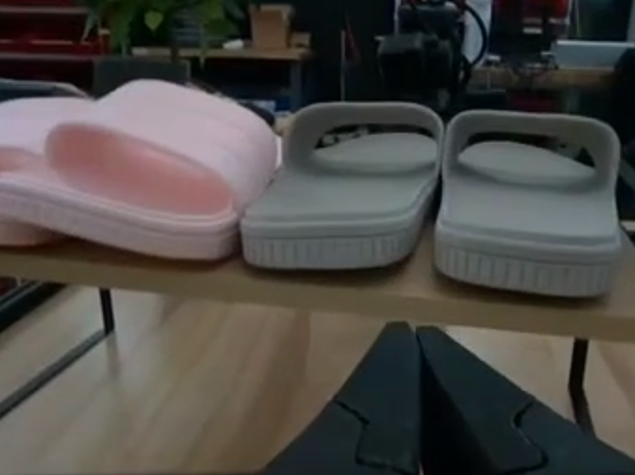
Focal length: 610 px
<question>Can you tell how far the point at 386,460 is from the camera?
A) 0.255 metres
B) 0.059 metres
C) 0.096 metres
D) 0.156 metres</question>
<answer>B</answer>
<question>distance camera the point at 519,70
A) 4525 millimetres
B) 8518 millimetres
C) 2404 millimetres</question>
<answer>C</answer>
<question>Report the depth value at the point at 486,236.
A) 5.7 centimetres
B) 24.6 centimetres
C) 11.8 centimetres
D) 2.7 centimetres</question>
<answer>B</answer>
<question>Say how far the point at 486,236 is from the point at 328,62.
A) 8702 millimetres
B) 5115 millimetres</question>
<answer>B</answer>
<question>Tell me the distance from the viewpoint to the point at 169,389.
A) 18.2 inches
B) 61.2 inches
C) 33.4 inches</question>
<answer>A</answer>
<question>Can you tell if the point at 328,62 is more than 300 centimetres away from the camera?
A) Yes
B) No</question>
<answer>A</answer>
